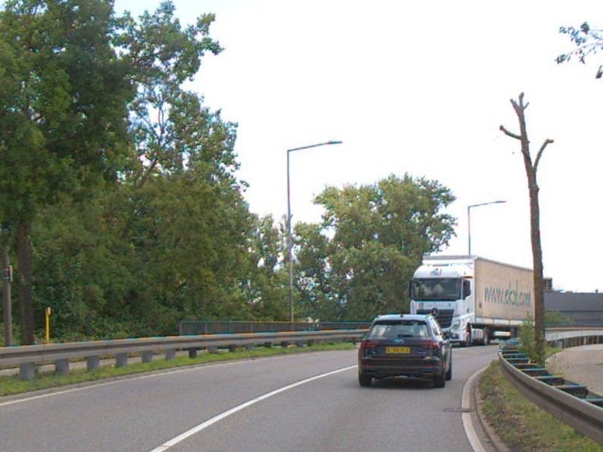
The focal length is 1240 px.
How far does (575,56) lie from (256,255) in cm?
4215

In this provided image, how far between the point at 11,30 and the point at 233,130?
24.6 meters

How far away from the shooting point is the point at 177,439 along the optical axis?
1478cm

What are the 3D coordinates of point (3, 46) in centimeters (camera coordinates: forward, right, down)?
(2334, -556, -317)

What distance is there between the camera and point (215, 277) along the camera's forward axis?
46269 millimetres

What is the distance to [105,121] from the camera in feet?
82.9

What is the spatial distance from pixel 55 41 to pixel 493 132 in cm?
880

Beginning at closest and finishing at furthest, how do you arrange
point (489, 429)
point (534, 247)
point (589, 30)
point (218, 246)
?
point (589, 30) → point (489, 429) → point (534, 247) → point (218, 246)

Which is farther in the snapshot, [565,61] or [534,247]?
[534,247]

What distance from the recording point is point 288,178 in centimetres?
5619

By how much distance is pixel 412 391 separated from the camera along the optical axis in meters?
24.0

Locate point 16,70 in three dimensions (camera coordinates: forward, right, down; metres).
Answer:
(23.68, -5.39, -2.79)

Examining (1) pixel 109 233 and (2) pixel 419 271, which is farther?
(2) pixel 419 271

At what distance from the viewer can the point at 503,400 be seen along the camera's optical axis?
1954 centimetres

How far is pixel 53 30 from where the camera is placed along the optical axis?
84.4ft

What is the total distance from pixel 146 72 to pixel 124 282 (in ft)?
49.1

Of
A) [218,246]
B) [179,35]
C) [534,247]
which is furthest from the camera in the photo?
[218,246]

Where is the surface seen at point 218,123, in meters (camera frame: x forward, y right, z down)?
(49.16, -3.27, -3.84)

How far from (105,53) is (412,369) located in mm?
8646

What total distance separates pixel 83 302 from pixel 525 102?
1777cm

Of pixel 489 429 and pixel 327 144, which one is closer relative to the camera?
pixel 489 429

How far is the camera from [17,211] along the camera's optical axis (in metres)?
25.5

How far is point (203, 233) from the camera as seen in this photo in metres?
45.9
